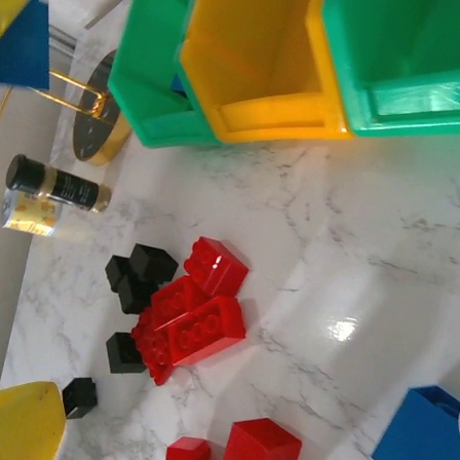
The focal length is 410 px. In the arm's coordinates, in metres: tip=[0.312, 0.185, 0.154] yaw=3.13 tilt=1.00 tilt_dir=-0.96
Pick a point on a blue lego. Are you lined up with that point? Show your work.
Blue lego: pixel (418, 454)
Where the gripper would land if lowered vertically: (439, 396)
Gap right in the picture ~ -0.012 m
Gap up in the picture ~ -0.023 m
Picture right, in the arm's axes = (cos(yaw), sin(yaw)) = (cos(3.13), sin(3.13)) = (-1.000, 0.012)
Picture up, in the arm's axes = (-sin(yaw), cos(yaw)) = (-0.012, -1.000)
Move = gap right * picture right + gap up * picture up = -0.012 * (-1.000, 0.012) + (-0.023) * (-0.012, -1.000) = (0.012, 0.023) m
Goal = tip + move = (0.312, 0.185) + (0.012, 0.023) = (0.324, 0.208) m
Length of the move = sqrt(0.012**2 + 0.023**2) = 0.026 m
Lined up (within 0.02 m)? 0.026 >= 0.02, so no
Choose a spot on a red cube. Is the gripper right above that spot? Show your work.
Red cube: pixel (261, 456)
Where the gripper would land if lowered vertically: (439, 396)
Gap right in the picture ~ -0.103 m
Gap up in the picture ~ -0.033 m
Picture right, in the arm's axes = (cos(yaw), sin(yaw)) = (cos(3.13), sin(3.13)) = (-1.000, 0.012)
Picture up, in the arm's axes = (-sin(yaw), cos(yaw)) = (-0.012, -1.000)
Move = gap right * picture right + gap up * picture up = -0.103 * (-1.000, 0.012) + (-0.033) * (-0.012, -1.000) = (0.103, 0.032) m
Goal = tip + move = (0.312, 0.185) + (0.103, 0.032) = (0.415, 0.217) m
Length of the move = sqrt(0.103**2 + 0.032**2) = 0.108 m
Lined up (within 0.02 m)? 0.108 >= 0.02, so no
